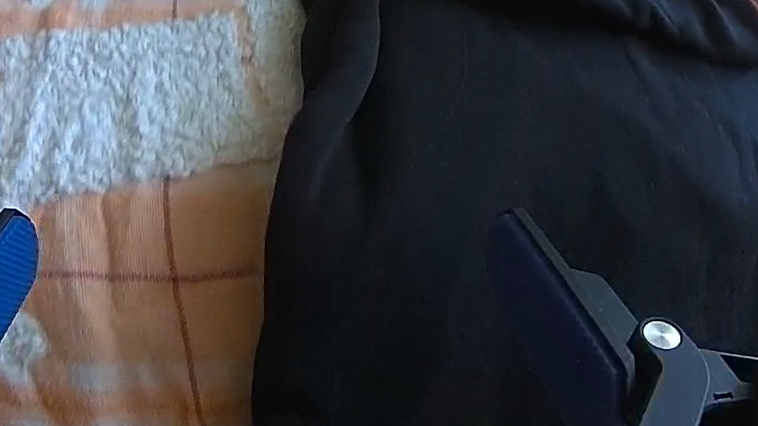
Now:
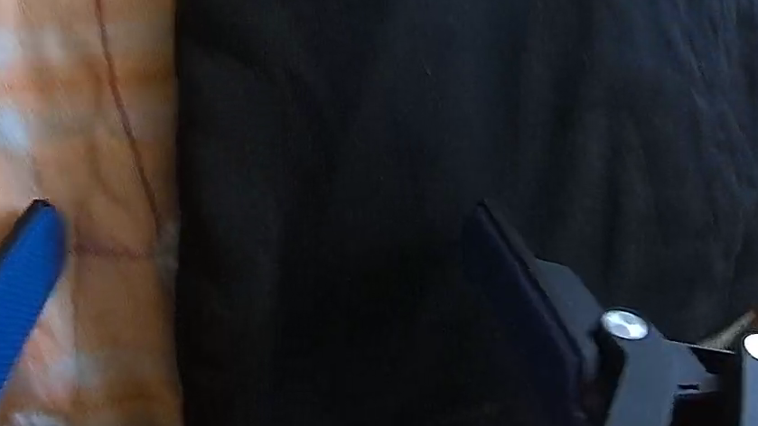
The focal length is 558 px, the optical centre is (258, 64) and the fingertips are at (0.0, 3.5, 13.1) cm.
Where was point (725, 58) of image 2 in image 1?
[737, 315]
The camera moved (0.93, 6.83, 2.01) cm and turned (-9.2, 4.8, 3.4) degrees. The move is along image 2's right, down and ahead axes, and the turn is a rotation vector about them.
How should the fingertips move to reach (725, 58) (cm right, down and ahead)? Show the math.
Same point in image 1: (737, 315)
Lens distortion: too large to triangulate
Estimated depth: about 16.0 cm
Right of the camera: about 18.2 cm
Down from the camera: about -0.3 cm
Offset = (right, down, depth) - fingertips = (18.2, -0.3, 16.0) - (0.0, 3.5, 13.1) = (18.2, -3.8, 2.9) cm
Between the fingers? no
